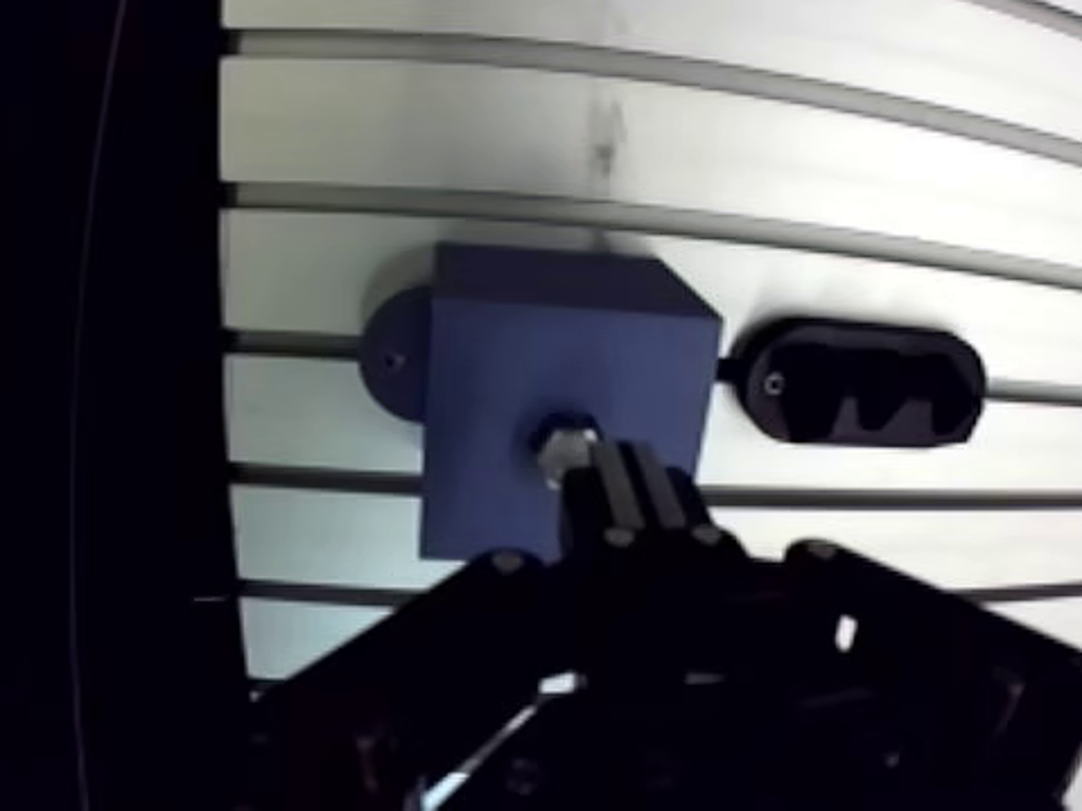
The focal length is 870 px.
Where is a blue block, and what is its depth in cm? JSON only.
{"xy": [572, 330], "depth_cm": 21.5}
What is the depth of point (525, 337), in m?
0.21
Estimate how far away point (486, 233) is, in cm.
27.6
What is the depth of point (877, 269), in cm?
28.3
